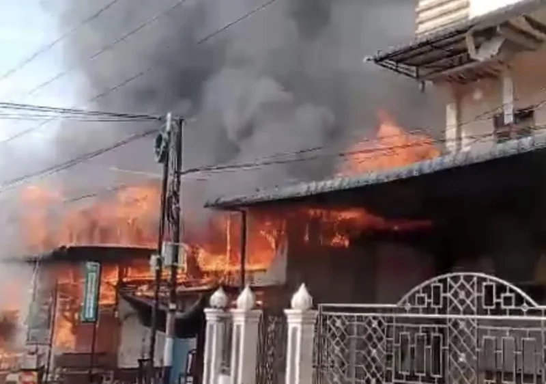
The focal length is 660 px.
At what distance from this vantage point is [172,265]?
468 inches

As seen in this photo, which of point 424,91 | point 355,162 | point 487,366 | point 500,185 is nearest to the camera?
point 487,366

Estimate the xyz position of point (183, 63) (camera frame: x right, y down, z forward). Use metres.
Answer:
(-3.30, -4.71, 24.34)

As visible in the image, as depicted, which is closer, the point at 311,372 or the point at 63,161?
the point at 311,372

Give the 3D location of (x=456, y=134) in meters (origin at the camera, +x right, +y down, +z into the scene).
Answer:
(3.03, -0.94, 10.89)

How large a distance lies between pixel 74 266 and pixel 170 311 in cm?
780

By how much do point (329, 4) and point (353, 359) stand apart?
51.3 feet

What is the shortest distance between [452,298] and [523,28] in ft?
18.6

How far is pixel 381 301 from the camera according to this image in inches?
420

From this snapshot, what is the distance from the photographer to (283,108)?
20.9 m

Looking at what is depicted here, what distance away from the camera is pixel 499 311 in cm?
646

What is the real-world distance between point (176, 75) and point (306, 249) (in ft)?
45.9

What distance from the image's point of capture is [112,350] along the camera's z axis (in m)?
17.0

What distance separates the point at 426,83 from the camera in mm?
11219

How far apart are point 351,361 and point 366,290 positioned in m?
5.02

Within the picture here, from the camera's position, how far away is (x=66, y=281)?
18.7 meters

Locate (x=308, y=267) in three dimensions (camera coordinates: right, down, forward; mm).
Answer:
(627, 1321, 11578)

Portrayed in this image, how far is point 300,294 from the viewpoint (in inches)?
221

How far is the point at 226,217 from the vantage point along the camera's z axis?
18281 mm

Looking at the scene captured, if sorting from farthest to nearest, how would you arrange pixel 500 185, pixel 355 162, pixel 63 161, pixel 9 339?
pixel 63 161, pixel 9 339, pixel 355 162, pixel 500 185

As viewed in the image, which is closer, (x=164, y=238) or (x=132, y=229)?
(x=164, y=238)

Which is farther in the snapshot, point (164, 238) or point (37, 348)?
point (37, 348)

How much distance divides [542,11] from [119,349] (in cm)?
1274
